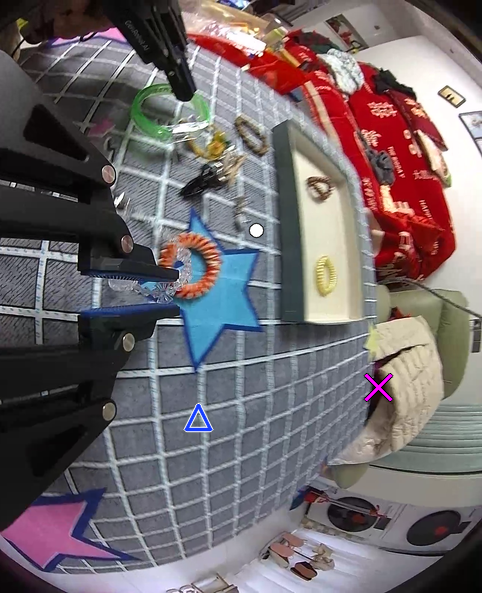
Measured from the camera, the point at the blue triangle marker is 178 mm away.
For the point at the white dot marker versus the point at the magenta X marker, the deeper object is the point at the magenta X marker.
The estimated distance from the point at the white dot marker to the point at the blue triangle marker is 195 mm.
